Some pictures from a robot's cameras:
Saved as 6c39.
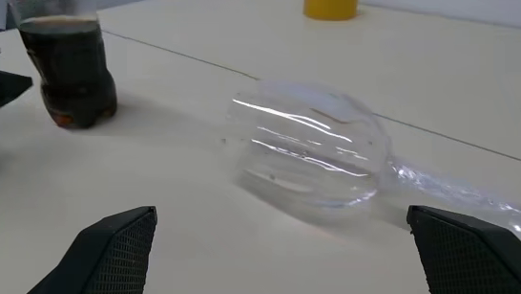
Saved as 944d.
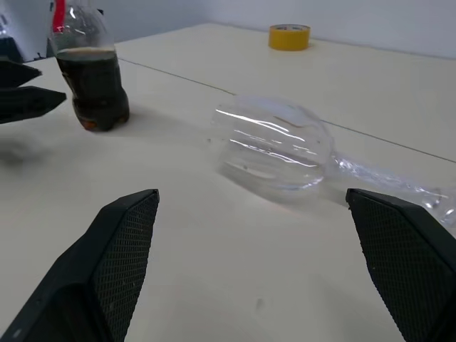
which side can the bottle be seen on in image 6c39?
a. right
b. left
b. left
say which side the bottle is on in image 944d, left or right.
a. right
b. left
b. left
